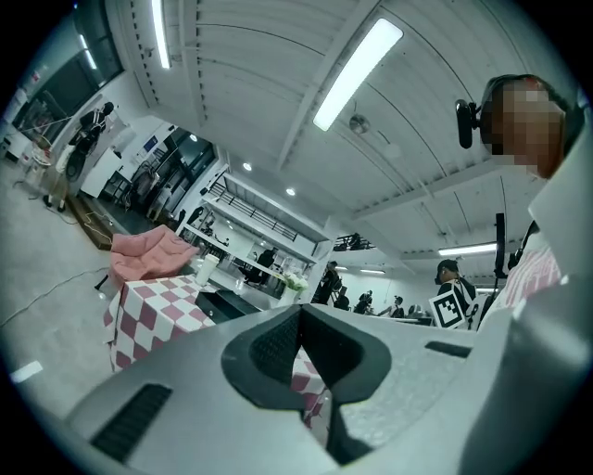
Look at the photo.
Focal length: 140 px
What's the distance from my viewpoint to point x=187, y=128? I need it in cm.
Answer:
Roughly 216.9 centimeters.
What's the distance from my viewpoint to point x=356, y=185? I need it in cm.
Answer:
Roughly 232.6 centimeters.
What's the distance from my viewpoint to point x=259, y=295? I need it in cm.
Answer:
Roughly 141.5 centimeters.
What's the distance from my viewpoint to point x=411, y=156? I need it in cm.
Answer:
Roughly 135.3 centimeters.
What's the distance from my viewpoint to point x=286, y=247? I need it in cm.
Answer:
Roughly 204.6 centimeters.
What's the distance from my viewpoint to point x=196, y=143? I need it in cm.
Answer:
Roughly 470.1 centimeters.
